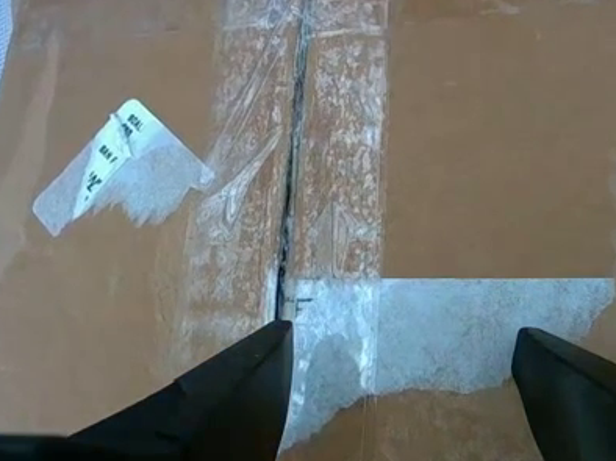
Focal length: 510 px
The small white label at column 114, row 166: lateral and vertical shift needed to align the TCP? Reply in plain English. In the plane normal to the approach direction, the tool must move to align with the small white label at column 114, row 166 by 7.7 cm to the left and 3.4 cm up.
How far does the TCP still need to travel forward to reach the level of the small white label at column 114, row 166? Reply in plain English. The gripper's remaining advance to be level with the small white label at column 114, row 166 is 4.1 cm.
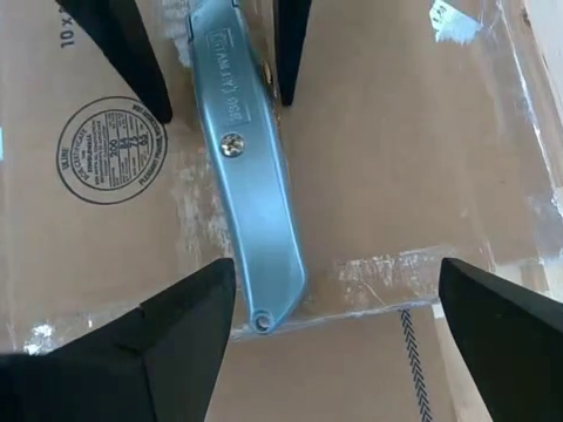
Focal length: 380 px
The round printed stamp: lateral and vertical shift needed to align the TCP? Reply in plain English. In the plane normal to the approach direction, the tool must move to align with the round printed stamp by 9.6 cm to the left and 2.2 cm up.
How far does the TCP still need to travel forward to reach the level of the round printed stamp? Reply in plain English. The gripper's remaining advance to be level with the round printed stamp is 6.8 cm.
